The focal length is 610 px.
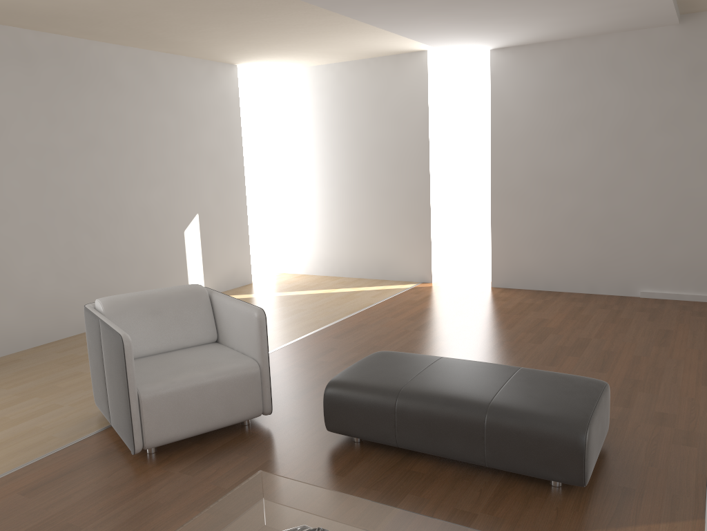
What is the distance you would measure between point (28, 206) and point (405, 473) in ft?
13.0

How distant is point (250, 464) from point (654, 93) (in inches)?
195

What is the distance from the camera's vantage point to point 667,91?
5.61m

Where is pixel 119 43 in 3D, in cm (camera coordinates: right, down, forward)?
(-217, -206, 569)

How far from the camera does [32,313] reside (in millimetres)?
5126

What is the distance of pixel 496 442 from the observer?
2653mm

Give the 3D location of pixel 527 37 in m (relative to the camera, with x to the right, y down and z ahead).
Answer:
(1.65, -2.15, 5.79)

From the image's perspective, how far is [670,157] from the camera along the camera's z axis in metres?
5.68

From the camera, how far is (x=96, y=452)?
3161mm

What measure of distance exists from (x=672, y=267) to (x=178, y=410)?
15.9ft

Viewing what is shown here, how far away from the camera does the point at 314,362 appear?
4444 millimetres

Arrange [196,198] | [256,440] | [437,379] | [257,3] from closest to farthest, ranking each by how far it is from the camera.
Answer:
[437,379], [256,440], [257,3], [196,198]

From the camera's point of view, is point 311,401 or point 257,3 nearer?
point 311,401

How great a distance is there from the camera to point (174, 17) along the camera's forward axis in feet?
15.7

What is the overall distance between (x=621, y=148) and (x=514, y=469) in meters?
4.24

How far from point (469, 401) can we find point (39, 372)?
10.9ft

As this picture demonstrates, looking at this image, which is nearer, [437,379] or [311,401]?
[437,379]

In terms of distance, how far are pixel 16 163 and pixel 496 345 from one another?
4.08 meters

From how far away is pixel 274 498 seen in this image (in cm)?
209

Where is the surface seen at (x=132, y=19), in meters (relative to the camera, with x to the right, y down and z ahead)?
(-1.74, -1.93, 4.80)

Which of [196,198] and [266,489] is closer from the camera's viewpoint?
[266,489]

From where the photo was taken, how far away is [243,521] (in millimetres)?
1963

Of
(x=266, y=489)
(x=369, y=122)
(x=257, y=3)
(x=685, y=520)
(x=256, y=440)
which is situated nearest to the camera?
(x=266, y=489)
